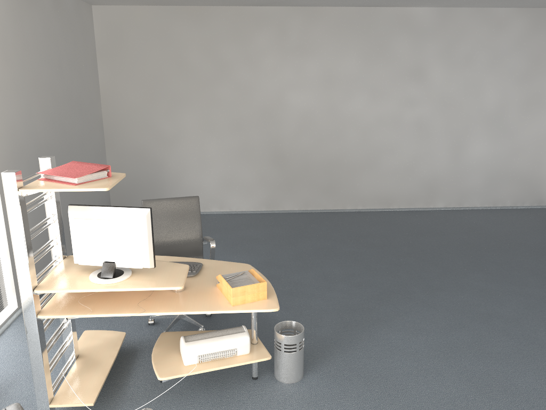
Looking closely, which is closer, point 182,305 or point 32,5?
point 182,305

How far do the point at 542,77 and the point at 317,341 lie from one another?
5.77 metres

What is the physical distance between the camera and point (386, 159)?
23.9ft

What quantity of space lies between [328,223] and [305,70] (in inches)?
88.5

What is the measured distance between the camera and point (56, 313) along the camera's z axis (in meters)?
2.74

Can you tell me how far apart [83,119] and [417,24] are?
15.7ft

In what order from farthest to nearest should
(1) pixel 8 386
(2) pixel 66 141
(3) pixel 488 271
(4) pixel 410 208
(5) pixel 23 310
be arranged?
(4) pixel 410 208 > (2) pixel 66 141 > (3) pixel 488 271 > (1) pixel 8 386 > (5) pixel 23 310

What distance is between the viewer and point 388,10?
671 cm

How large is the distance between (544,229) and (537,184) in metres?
1.29

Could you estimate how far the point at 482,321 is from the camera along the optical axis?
4.09 m

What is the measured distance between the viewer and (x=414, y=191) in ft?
24.4

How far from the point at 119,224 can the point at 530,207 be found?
697cm

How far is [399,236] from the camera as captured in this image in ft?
20.5

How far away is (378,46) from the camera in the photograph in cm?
683

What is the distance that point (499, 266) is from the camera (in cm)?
527

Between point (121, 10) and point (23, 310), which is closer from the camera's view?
point (23, 310)

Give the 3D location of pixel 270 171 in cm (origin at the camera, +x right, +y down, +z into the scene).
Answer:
(-4, -51, 722)

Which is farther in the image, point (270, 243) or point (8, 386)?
point (270, 243)

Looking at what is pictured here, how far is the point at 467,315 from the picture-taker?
13.8 ft

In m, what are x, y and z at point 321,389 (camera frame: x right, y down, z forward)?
(0.33, 1.25, 3.20)

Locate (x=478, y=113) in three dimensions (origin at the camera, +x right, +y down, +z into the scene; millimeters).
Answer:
(3108, -1386, 7167)

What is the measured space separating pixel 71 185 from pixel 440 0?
215 inches

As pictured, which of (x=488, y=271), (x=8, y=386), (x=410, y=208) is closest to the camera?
(x=8, y=386)
